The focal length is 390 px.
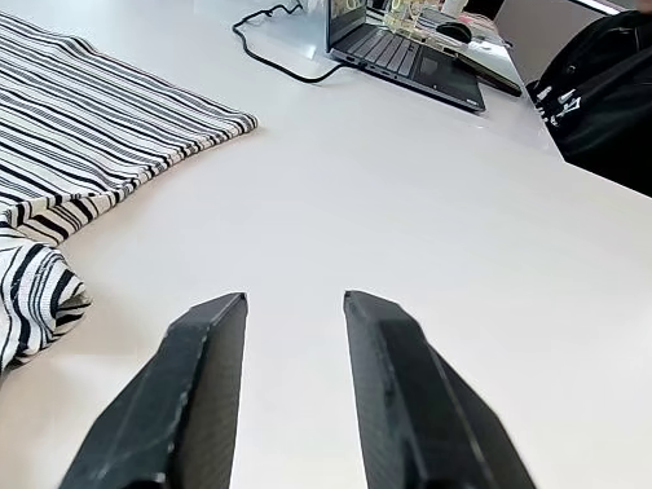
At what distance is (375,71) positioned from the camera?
0.599 m

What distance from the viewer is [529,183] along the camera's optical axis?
0.460 m

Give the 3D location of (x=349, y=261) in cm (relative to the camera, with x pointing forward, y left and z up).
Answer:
(25.3, -1.5, -1.1)

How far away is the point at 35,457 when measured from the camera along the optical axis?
0.118 m

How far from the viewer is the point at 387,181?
0.355 metres

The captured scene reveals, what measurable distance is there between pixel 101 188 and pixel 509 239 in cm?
30.9

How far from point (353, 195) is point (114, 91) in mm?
217

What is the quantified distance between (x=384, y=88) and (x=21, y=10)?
42.2 centimetres

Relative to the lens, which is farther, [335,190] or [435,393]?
[335,190]

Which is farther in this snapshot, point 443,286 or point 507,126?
point 507,126

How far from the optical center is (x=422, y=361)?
0.066 m

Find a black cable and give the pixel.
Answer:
(236, 31)

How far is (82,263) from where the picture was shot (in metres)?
0.185

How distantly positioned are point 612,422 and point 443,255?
13.7cm

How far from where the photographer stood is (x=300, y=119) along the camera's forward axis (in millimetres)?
398

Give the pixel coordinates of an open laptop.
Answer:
[399, 58]

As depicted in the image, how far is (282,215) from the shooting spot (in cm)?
26.9

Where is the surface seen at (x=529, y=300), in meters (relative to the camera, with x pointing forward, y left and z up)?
(0.283, -0.142, -0.040)

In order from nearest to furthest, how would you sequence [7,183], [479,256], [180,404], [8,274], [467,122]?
[180,404]
[8,274]
[7,183]
[479,256]
[467,122]
